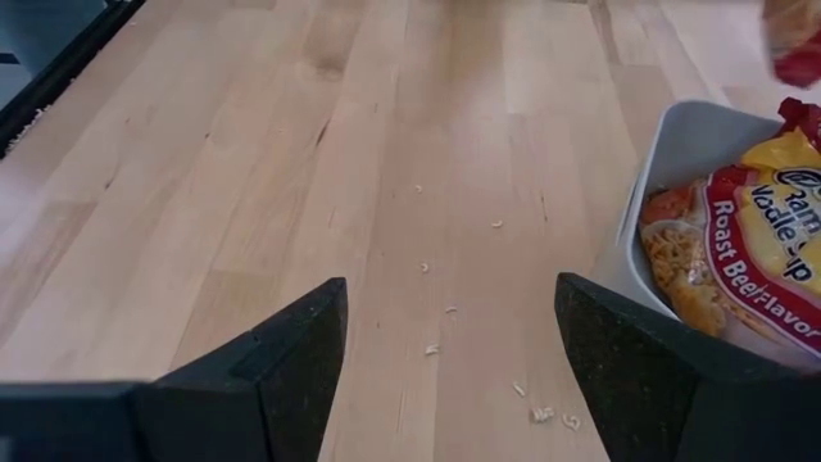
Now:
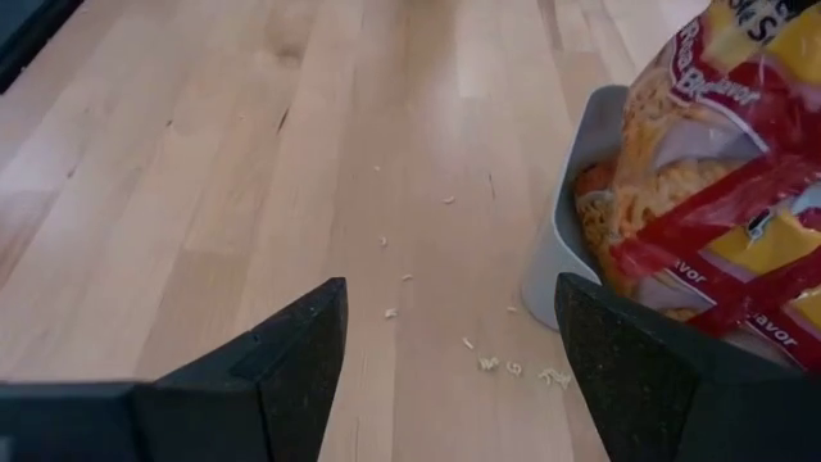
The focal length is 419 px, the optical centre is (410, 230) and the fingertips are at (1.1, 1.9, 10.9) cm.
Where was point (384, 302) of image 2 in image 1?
[424, 336]
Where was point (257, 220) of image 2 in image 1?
[291, 239]
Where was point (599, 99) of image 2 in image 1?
[679, 114]
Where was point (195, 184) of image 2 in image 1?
[229, 199]
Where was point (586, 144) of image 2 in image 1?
[661, 163]
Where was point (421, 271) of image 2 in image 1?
[466, 303]
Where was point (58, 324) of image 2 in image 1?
[83, 344]
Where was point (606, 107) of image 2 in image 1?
[682, 124]
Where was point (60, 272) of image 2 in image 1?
[89, 288]
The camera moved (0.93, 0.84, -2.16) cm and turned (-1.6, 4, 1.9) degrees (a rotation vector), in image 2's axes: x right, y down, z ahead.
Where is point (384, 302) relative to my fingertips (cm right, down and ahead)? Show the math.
Same point in image 1: (424, 336)
Lens distortion: small
Without the rotation = (424, 336) rotated by (1.6, -4, -1.9) degrees = (398, 324)
Shift in y = 324 − 302 = 22 px
Pixels from centre = 324 − 230 = 94 px
Depth = (focal length × move down − pixels from centre × move ahead) ÷ shift = (419 × 0.84 − 94 × (-2.16)) ÷ 22 = (351.96 − (-203.04)) ÷ 22 = 555 ÷ 22 = 25.2 cm
Right of the camera = (x − centre x) × depth ÷ focal length = (384 − 410) × 25.2 ÷ 419 = -1.6 cm
Down from the camera = (y − centre y) × depth ÷ focal length = (302 − 230) × 25.2 ÷ 419 = 4.3 cm
From the fingertips = (right, down, depth) − fingertips = (-1.6, 4.3, 25.2) − (1.1, 1.9, 10.9) = (-2.7, 2.4, 14.3) cm
Between the fingers? no
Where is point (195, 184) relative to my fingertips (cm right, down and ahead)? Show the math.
Same point in image 1: (229, 199)
Lens distortion: small
Without the rotation = (229, 199) rotated by (1.6, -4, -1.9) degrees = (192, 193)
Shift in y = 193 − 184 = 9 px, too small to triangulate
Depth ≈ 29.6 cm
Right of the camera = (x − centre x) × depth ÷ focal length = (195 − 410) × 29.6 ÷ 419 = -15.2 cm
Down from the camera = (y − centre y) × depth ÷ focal length = (184 − 230) × 29.6 ÷ 419 = -3.2 cm
From the fingertips = (right, down, depth) − fingertips = (-15.2, -3.2, 29.6) − (1.1, 1.9, 10.9) = (-16.3, -5.1, 18.7) cm
Between the fingers? no
